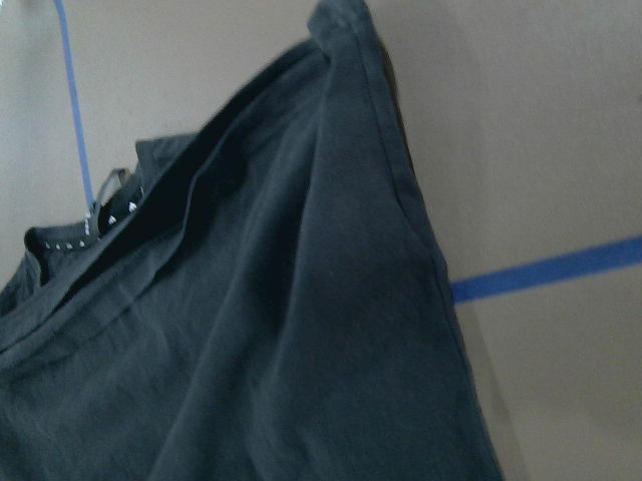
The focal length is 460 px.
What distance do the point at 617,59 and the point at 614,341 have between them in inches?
4.00

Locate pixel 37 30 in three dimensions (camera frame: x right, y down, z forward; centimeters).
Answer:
(-27.1, -19.9, 44.0)

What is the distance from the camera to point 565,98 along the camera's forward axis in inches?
6.94

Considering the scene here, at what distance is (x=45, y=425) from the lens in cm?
40.8

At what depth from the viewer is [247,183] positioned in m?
0.268

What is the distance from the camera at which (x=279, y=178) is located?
246 mm

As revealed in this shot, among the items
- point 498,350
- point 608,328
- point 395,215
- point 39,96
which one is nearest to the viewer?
point 608,328

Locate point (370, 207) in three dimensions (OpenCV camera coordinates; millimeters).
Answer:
(22, -14, 214)

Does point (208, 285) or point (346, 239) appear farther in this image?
point (208, 285)

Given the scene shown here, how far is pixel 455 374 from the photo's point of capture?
19.7 centimetres

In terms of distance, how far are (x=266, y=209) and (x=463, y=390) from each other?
130 mm

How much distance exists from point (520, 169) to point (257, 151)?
5.55 inches

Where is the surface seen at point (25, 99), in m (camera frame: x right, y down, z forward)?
(-0.291, -0.137, 0.454)

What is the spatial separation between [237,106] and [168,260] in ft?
0.369

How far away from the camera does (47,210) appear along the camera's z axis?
1.391ft

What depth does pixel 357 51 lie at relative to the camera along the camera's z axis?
22.4 cm

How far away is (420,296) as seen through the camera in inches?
8.16

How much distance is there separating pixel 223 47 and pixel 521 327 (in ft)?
0.757

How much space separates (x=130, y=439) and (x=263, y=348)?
16.7 cm

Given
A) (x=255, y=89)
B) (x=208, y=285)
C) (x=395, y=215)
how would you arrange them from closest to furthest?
(x=395, y=215), (x=255, y=89), (x=208, y=285)

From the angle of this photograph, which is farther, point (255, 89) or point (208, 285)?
point (208, 285)

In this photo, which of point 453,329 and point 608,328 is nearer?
point 608,328

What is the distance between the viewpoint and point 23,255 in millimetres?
453
